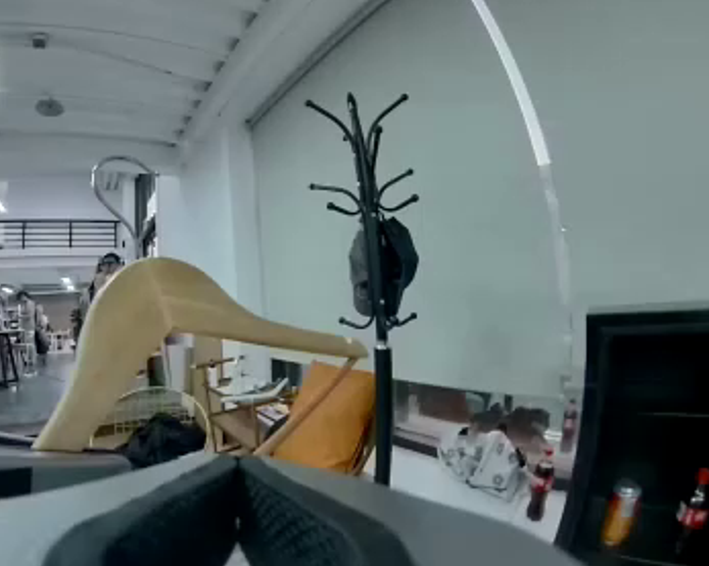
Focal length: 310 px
Which one is more distant from the lens: the spot at [23, 133] or the spot at [244, 432]?
Answer: the spot at [23, 133]
Report the depth value at the spot at [477, 229].
Answer: 1.18 meters
Q: distance between the spot at [213, 466] and the spot at [233, 233]?
Answer: 2.16 meters
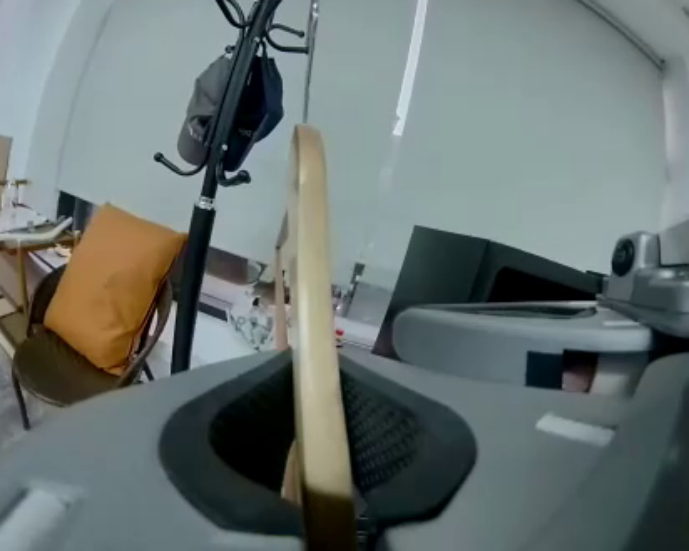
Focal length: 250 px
Which one is more distant from the lens: the spot at [253, 272] or the spot at [139, 211]?
Answer: the spot at [253, 272]
Report the depth value at the spot at [340, 207].
Answer: 0.90 meters
Q: distance between the spot at [139, 211] and the spot at [340, 207]?
Answer: 0.89 meters
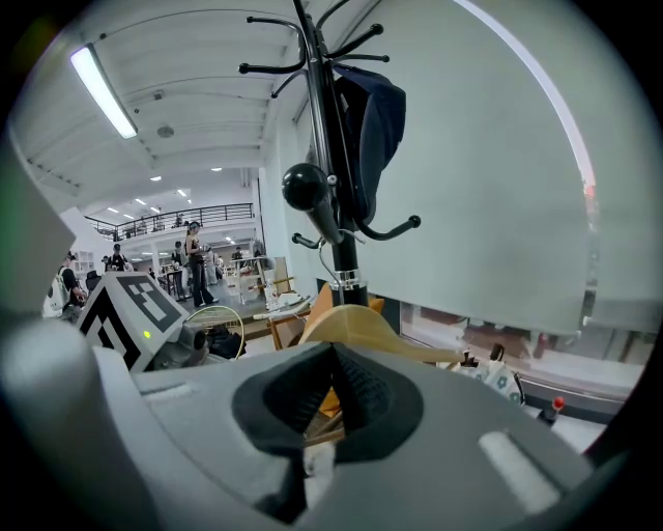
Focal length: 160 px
Which one is more distant from the lens: the spot at [230, 347] or the spot at [346, 150]?
Answer: the spot at [230, 347]
Report the depth value at the spot at [415, 327].
Answer: 0.90 meters
Q: distance between the spot at [304, 130] and the spot at [215, 335]?
Answer: 1.93 meters
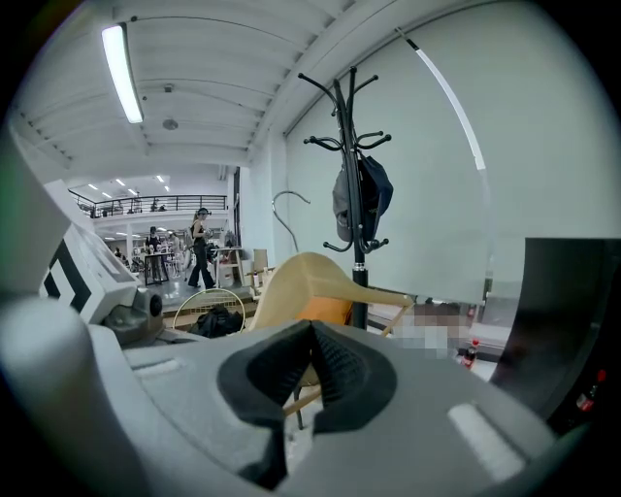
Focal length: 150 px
Which one is more distant from the lens: the spot at [310, 314] or the spot at [352, 198]?
Answer: the spot at [310, 314]
Report the depth value at the spot at [421, 289].
Answer: 0.64 meters
Q: distance between the spot at [271, 152] and the spot at [418, 210]?
Answer: 1.81 meters
